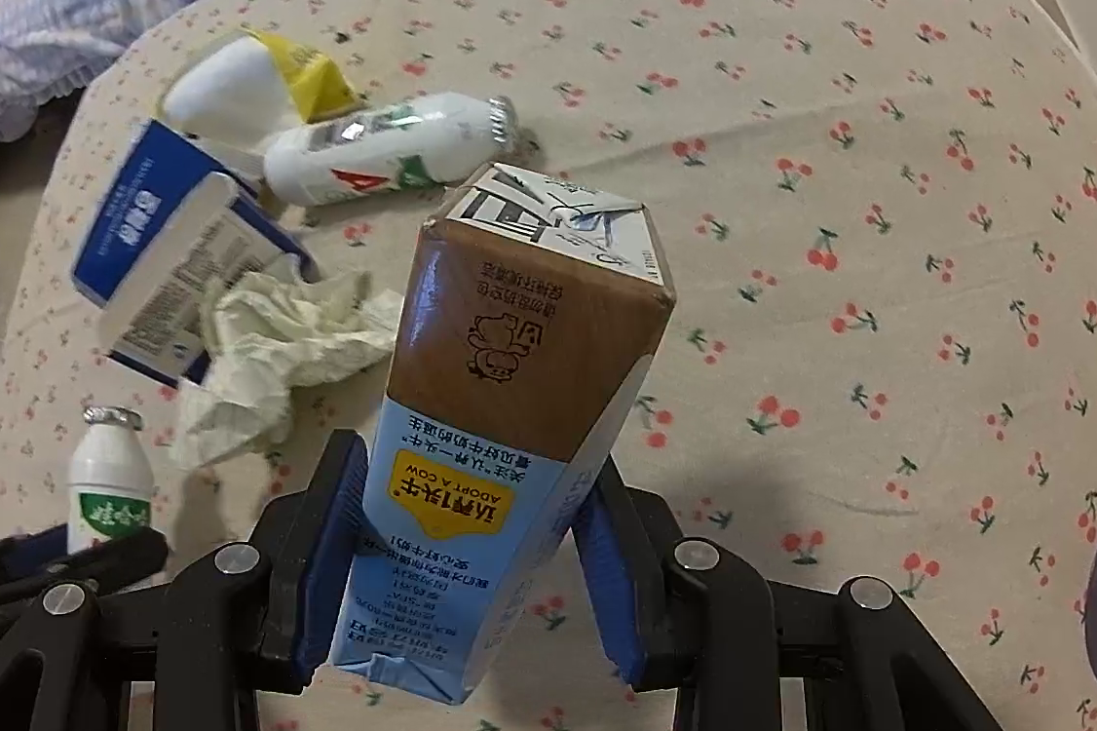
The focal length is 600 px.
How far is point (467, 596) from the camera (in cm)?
9.5
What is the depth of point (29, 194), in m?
1.186
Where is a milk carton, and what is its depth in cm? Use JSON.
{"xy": [510, 385], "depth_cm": 8.0}
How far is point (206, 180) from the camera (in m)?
0.240
